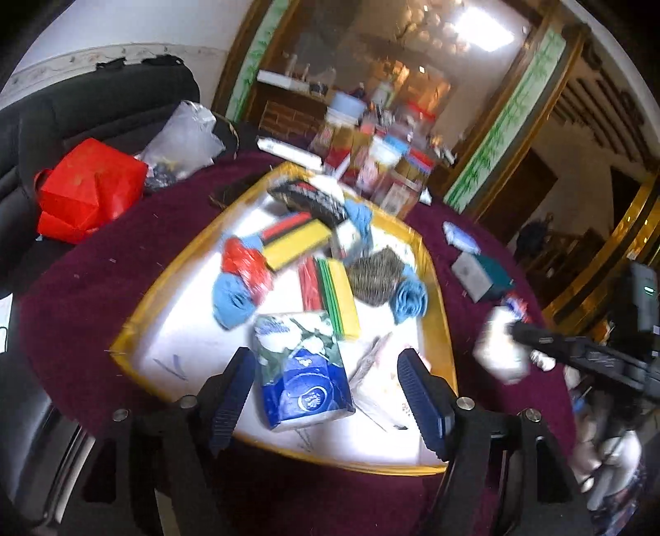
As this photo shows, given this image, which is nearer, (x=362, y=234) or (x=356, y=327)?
(x=356, y=327)

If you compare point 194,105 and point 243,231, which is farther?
point 194,105

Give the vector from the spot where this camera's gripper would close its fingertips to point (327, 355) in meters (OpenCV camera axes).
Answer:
(0.001, 0.010, 0.026)

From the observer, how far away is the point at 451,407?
0.232 feet

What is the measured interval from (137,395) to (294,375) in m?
0.102

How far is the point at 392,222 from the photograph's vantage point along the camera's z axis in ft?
1.155

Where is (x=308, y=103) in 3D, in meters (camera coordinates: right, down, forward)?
(-0.093, -0.967, 1.096)

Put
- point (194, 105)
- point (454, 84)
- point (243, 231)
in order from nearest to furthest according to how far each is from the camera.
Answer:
point (243, 231) → point (194, 105) → point (454, 84)

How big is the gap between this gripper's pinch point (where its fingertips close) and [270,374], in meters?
0.038

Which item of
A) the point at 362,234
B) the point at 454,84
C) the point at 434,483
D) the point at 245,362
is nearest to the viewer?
the point at 245,362

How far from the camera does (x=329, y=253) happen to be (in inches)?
10.77

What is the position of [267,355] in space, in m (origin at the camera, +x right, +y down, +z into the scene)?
(-0.035, 0.042, 0.145)

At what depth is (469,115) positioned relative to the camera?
104.2 cm

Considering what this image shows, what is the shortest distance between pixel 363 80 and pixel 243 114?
2.443 ft

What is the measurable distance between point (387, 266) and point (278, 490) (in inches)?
8.66

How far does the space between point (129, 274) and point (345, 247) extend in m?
0.213

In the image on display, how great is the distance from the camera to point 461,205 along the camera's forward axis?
4.542ft

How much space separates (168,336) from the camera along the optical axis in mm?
143

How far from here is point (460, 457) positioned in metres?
0.049

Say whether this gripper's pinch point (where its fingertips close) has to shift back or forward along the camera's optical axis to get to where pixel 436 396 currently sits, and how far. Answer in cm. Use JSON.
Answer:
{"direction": "back", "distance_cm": 5.3}

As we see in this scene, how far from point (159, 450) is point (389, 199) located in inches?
18.37

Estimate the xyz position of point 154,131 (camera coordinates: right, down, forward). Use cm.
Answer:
(-73.8, -65.9, 75.2)

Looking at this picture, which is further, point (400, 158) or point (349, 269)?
point (400, 158)

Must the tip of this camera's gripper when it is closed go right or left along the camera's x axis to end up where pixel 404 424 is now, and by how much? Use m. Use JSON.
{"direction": "right", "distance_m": 0.056}

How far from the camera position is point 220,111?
125.9cm

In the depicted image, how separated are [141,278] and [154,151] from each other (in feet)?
2.655

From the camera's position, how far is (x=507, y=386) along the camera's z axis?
28.0 centimetres
